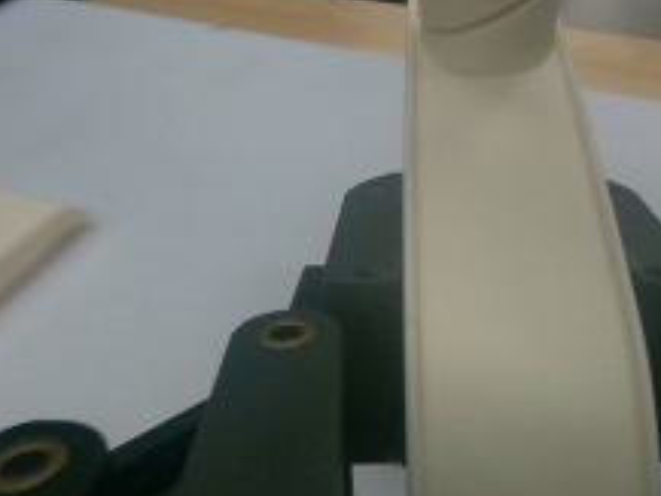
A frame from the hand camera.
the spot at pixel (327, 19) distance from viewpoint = 476 millimeters
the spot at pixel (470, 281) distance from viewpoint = 69 millimeters
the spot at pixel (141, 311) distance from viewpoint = 274 millimeters
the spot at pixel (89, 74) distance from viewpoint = 437 millimeters
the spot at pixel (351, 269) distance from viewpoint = 83 millimeters
